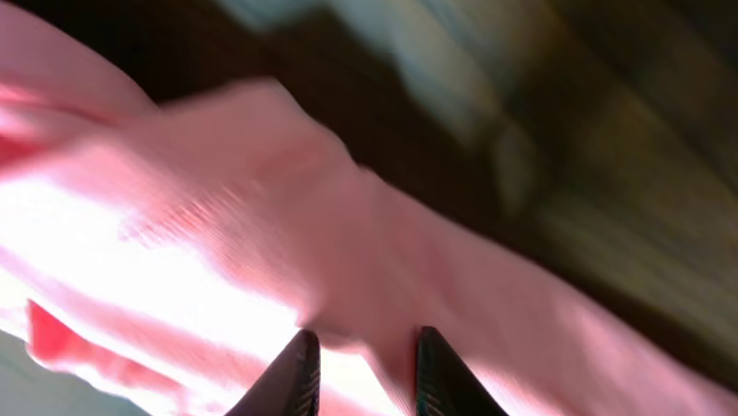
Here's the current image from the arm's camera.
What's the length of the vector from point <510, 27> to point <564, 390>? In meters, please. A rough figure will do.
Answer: About 0.09 m
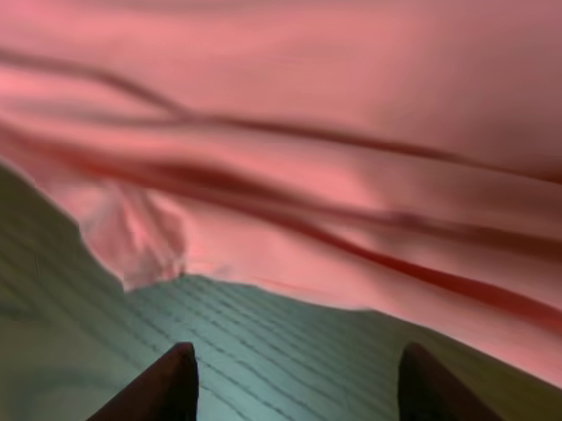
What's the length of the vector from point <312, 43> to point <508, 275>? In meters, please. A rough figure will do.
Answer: About 0.12 m
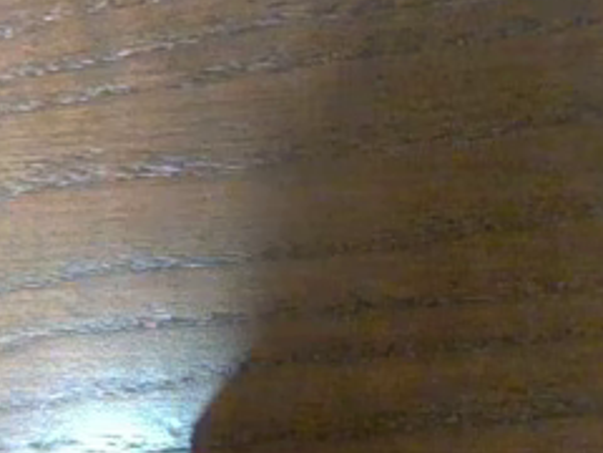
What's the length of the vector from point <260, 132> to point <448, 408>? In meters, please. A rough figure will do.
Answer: About 0.04 m
